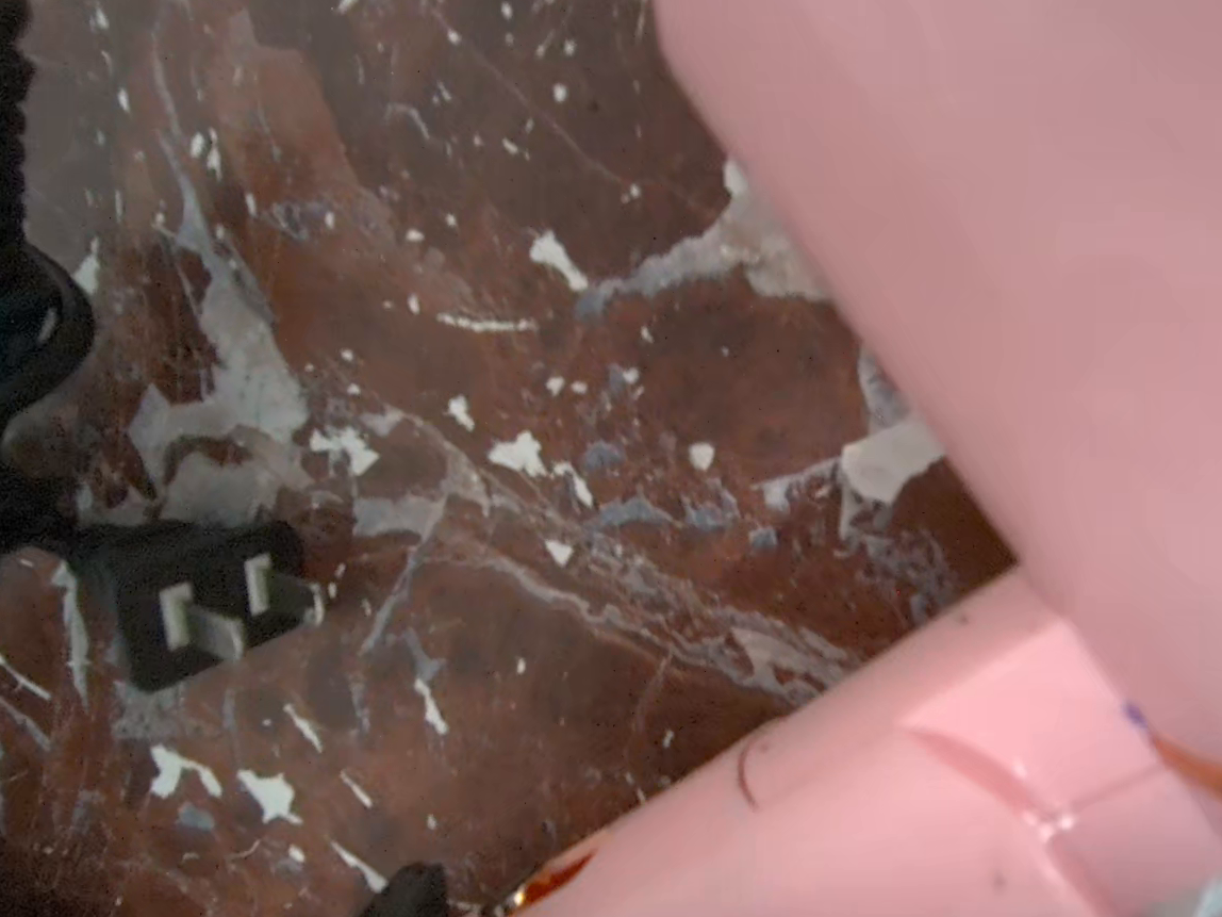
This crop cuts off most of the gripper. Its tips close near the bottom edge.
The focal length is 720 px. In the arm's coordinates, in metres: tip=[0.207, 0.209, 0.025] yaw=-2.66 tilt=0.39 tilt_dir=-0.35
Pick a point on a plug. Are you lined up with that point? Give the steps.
Plug: pixel (207, 588)
Spot straight below the gripper: (734, 811)
Error right in the picture ≈ -0.080 m
Error up in the picture ≈ 0.033 m
Picture right, in the arm's axes = (cos(yaw), sin(yaw)) = (cos(-2.66), sin(-2.66)) = (-0.886, -0.463)
Picture up, in the arm's axes = (-sin(yaw), cos(yaw)) = (0.463, -0.886)
Move = error right · picture right + error up · picture up = -0.080 · (-0.886, -0.463) + 0.033 · (0.463, -0.886) = (0.086, 0.008) m
Goal = tip + move = (0.207, 0.209) + (0.086, 0.008) = (0.293, 0.217) m
Length of the move = √(0.086² + 0.008²) = 0.086 m
Lined up (within 0.02 m)? 0.086 ≥ 0.02, so no
